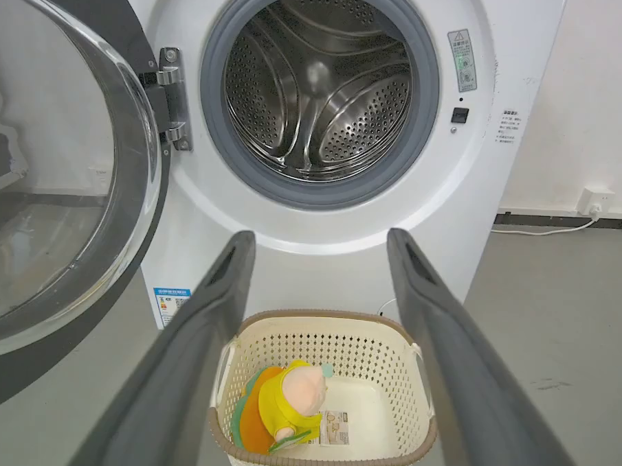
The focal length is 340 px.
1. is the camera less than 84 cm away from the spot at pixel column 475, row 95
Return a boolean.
true
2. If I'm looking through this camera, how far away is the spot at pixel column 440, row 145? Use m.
Estimated at 0.500 m.
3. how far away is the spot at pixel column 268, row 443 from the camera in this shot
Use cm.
About 49.4 cm from the camera.
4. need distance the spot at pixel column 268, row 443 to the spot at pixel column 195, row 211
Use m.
0.367 m
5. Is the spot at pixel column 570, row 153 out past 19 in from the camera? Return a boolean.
true
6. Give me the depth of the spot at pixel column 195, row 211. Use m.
0.550 m from the camera.
